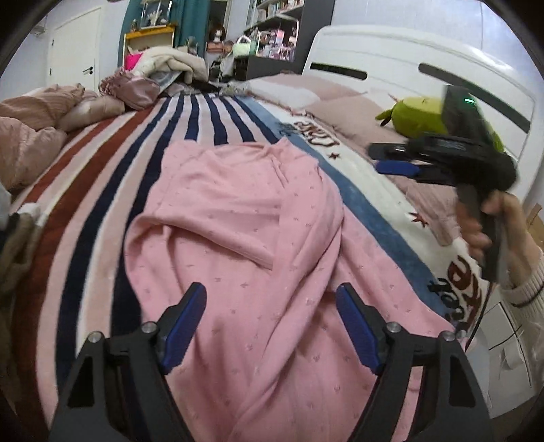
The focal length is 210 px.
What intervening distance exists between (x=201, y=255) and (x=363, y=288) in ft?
0.48

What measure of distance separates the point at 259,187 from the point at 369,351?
0.808ft

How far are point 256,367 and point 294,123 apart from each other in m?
0.67

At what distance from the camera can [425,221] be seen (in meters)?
0.30

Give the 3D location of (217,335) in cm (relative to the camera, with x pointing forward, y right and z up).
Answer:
(13.2, -3.8, -7.5)

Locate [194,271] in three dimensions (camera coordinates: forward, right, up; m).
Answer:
(0.168, -0.065, -0.035)

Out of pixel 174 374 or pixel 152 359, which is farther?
pixel 174 374

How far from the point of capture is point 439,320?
136 millimetres

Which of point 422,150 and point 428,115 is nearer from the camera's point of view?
point 422,150

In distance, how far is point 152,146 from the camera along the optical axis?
38.9 cm

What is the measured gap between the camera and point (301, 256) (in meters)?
0.17

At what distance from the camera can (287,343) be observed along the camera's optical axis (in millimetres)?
130

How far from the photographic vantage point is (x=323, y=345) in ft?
0.46

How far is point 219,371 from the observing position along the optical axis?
114 mm

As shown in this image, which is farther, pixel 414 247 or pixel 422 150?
pixel 414 247

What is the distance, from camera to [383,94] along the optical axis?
66.9 centimetres

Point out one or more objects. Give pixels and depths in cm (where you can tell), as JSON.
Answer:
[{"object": "green plush toy", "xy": [418, 114], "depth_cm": 37.8}, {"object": "pink garment", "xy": [252, 238], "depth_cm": 19.8}, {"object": "white headboard", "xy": [408, 58]}, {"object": "striped blanket", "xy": [102, 190], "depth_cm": 25.1}]

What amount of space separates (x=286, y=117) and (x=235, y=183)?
1.755ft
